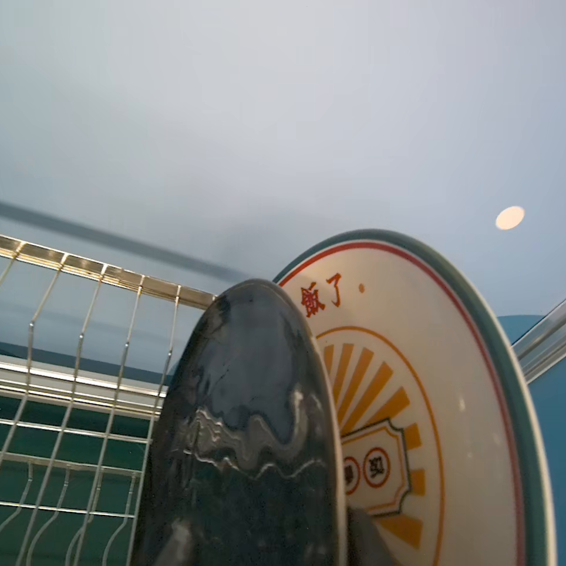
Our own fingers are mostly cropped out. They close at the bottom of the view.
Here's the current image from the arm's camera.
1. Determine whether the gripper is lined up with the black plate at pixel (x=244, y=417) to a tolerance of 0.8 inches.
yes
